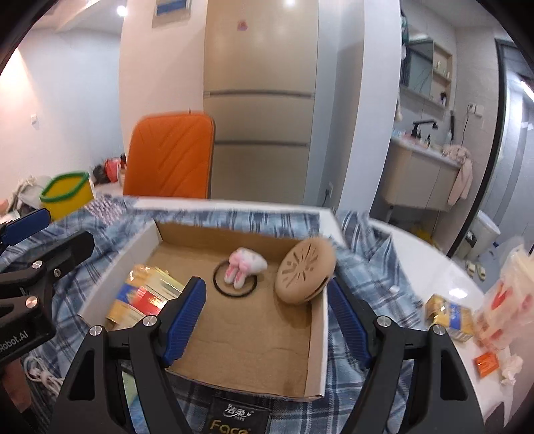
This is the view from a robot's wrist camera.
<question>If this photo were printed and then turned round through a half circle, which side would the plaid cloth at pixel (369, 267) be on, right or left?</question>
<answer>left</answer>
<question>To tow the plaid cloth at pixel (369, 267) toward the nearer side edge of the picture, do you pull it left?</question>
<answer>no</answer>
